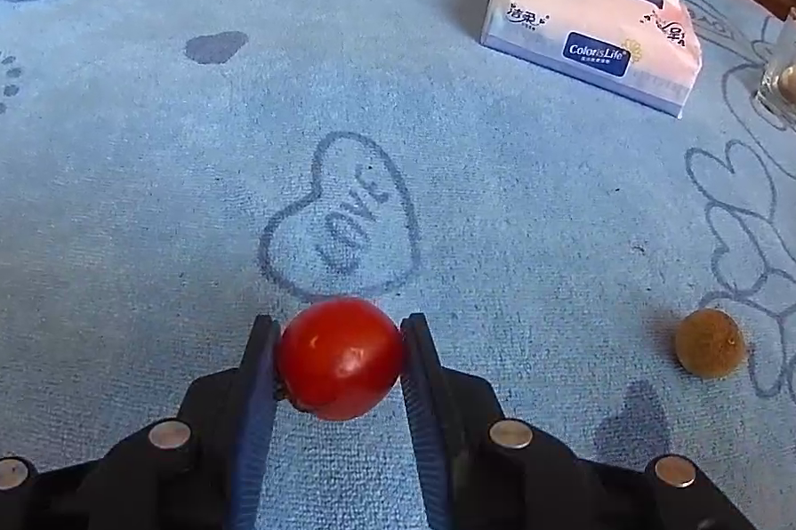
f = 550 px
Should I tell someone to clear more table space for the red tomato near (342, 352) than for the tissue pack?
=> no
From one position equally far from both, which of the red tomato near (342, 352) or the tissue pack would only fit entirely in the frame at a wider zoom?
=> the tissue pack
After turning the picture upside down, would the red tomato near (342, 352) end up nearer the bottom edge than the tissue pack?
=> no
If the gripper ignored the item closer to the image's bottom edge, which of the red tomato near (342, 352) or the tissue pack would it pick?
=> the tissue pack
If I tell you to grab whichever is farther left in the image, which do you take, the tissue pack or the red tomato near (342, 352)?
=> the red tomato
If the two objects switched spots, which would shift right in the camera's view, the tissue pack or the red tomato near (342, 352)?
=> the red tomato
